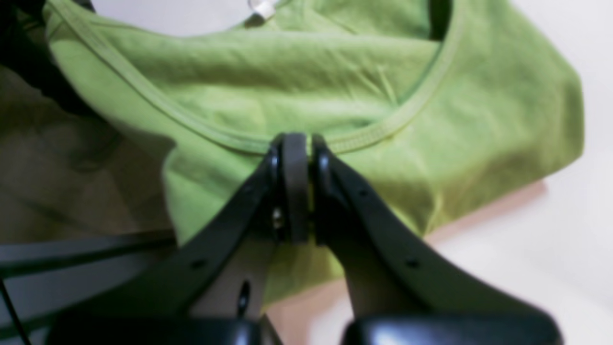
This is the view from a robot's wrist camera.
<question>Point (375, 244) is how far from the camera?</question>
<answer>The picture puts point (375, 244) at a depth of 0.063 m.</answer>
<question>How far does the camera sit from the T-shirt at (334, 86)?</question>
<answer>In this image, the depth of the T-shirt at (334, 86) is roughly 0.152 m.</answer>
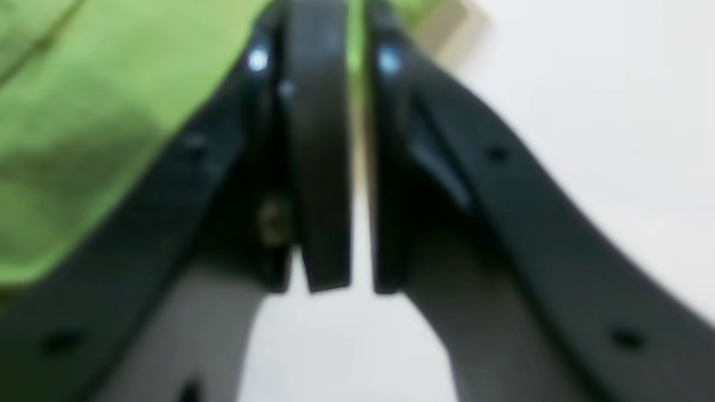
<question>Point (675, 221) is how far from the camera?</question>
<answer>The picture puts point (675, 221) at a depth of 0.179 m.</answer>
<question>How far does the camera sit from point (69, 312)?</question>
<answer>In this image, the depth of point (69, 312) is roughly 0.062 m.</answer>
